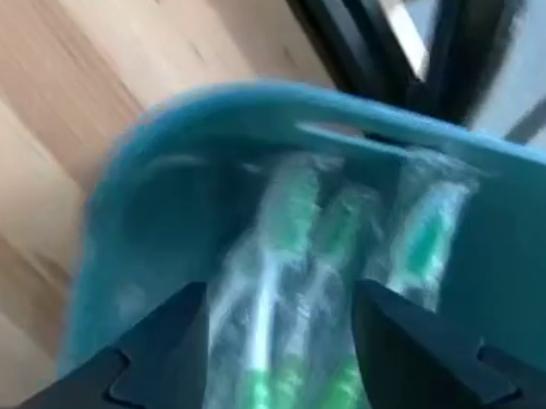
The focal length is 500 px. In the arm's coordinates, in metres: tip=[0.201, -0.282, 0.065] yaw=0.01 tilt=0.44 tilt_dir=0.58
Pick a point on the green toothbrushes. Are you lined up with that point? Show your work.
Green toothbrushes: at (317, 274)
Where the gripper would land: (196, 241)
Gap right in the picture ≈ 0.033 m
Gap up in the picture ≈ -0.009 m
Picture right, in the arm's axes = (cos(yaw), sin(yaw)) = (cos(0.01), sin(0.01)) = (1.000, 0.010)
Picture up, in the arm's axes = (-sin(yaw), cos(yaw)) = (-0.010, 1.000)
Move = gap right × picture right + gap up × picture up = 0.033 × (1.000, 0.010) + (-0.009) × (-0.010, 1.000) = (0.033, -0.009) m
Target = tip + move = (0.201, -0.282) + (0.033, -0.009) = (0.234, -0.291) m
Length of the move = √(0.033² + (-0.009)²) = 0.034 m
Lined up (within 0.02 m)? 0.034 ≥ 0.02, so no
